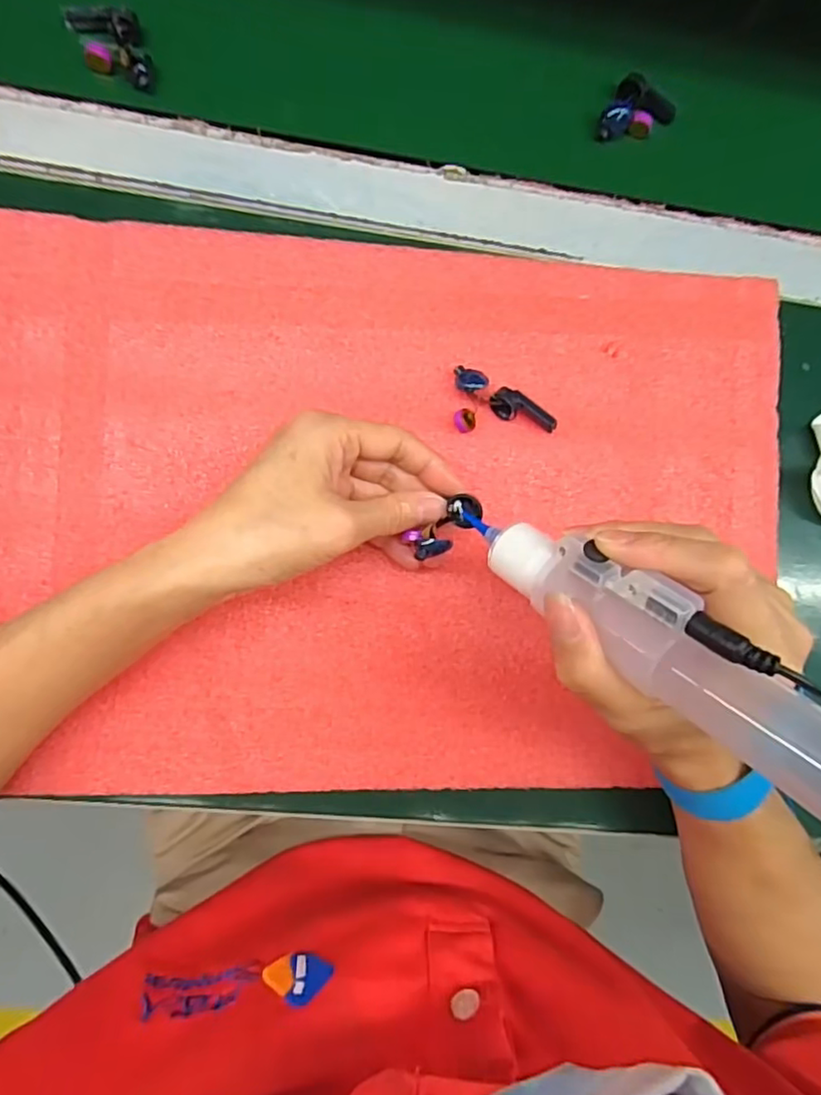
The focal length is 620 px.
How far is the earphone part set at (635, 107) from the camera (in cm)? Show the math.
Edges: (598, 117), (675, 117)
Real span ≈ 4.2 cm
Span in pixels = 675 − 598 = 77 px
Depth = focal length × real span / span in pixels = 620 × 4.2 / 77 = 33.8 cm
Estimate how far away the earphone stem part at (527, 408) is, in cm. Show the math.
Edges: (488, 402), (557, 421)
Real span ≈ 3.6 cm
Span in pixels = √((557 − 488)² + (421 − 402)²) = 72 px
Depth = focal length × real span / span in pixels = 620 × 3.6 / 72 = 31.0 cm
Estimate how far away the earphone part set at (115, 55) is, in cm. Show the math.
Edges: (112, 6), (145, 93)
Real span ≈ 4.6 cm
Span in pixels = √((145 − 112)² + (93 − 6)²) = 93 px
Depth = focal length × real span / span in pixels = 620 × 4.6 / 93 = 30.7 cm
